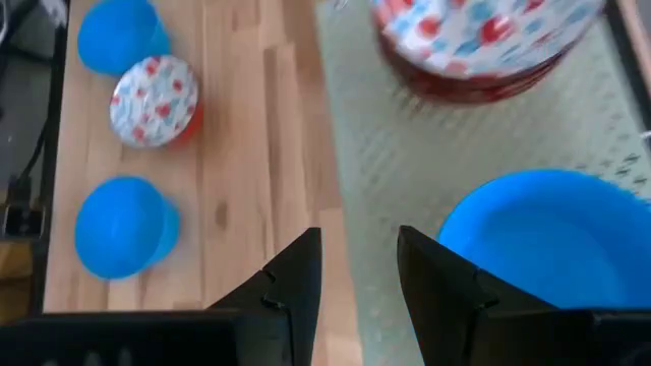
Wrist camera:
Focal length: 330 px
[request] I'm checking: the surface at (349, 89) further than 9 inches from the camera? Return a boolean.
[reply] True
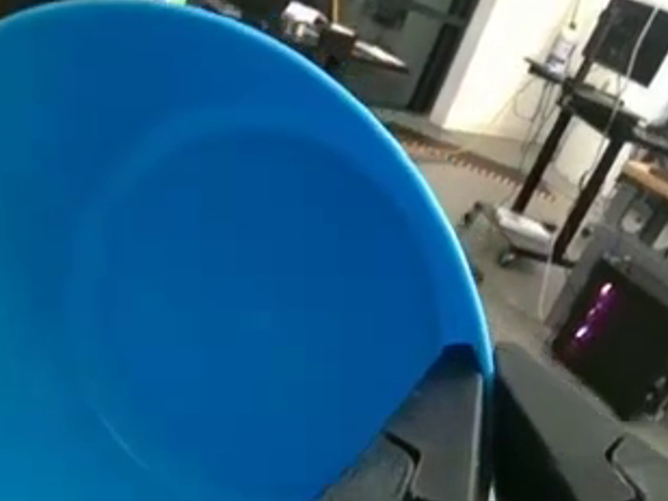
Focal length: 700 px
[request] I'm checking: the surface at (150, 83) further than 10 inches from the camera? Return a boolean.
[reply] False
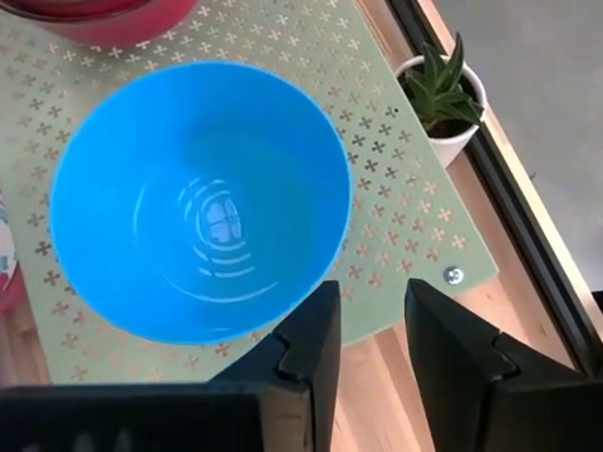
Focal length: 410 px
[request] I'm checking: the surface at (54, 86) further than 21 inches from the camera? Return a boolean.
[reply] False
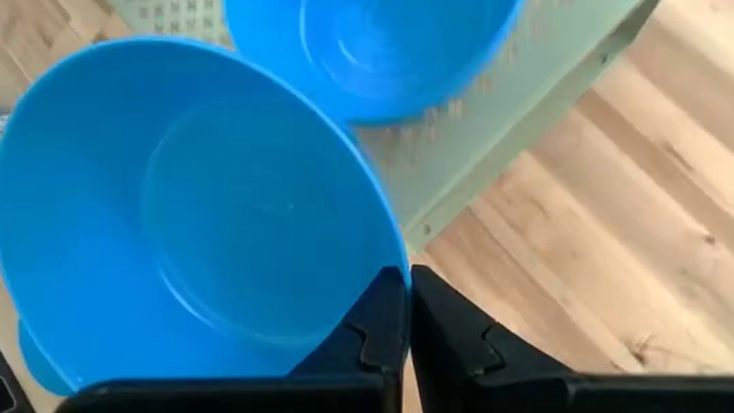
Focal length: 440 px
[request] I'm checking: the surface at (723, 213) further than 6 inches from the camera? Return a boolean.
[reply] True
